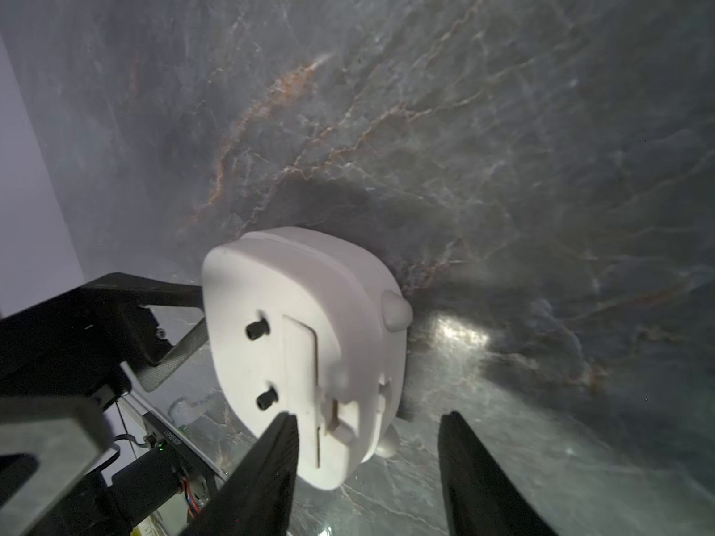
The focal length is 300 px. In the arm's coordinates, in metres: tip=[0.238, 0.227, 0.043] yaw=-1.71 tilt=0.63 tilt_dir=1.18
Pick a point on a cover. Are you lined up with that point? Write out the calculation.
Cover: pixel (300, 366)
Where the gripper would land, going straight down: (387, 406)
Gap right in the picture: about -0.027 m
Gap up in the picture: about 0.011 m
Picture right, in the arm's axes = (cos(yaw), sin(yaw)) = (cos(-1.71), sin(-1.71)) = (-0.139, -0.990)
Picture up, in the arm's axes = (-sin(yaw), cos(yaw)) = (0.990, -0.139)
Move = gap right * picture right + gap up * picture up = -0.027 * (-0.139, -0.990) + 0.011 * (0.990, -0.139) = (0.015, 0.025) m
Target = tip + move = (0.238, 0.227) + (0.015, 0.025) = (0.253, 0.252) m
Length of the move = sqrt(0.015^2 + 0.025^2) = 0.029 m
Lined up (within 0.02 m)? 0.029 >= 0.02, so no
